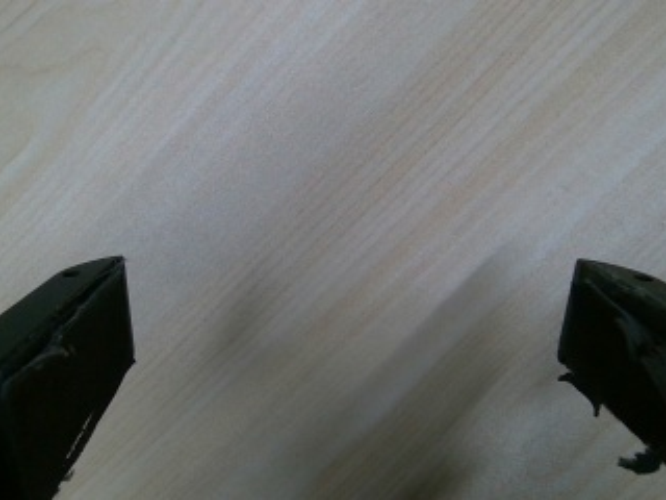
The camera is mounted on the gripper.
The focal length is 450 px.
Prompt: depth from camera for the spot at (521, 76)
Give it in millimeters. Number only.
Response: 124

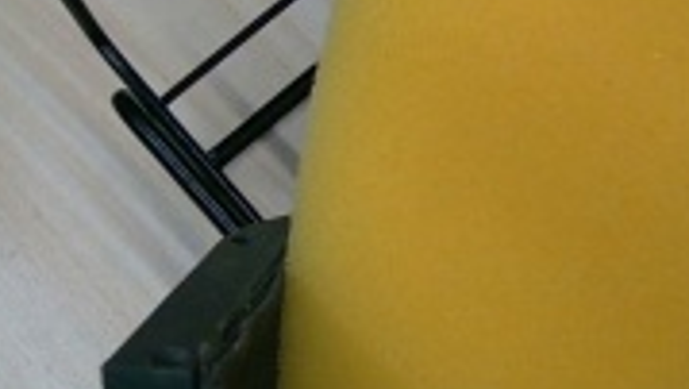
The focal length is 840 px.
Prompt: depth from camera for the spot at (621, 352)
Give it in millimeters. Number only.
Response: 82

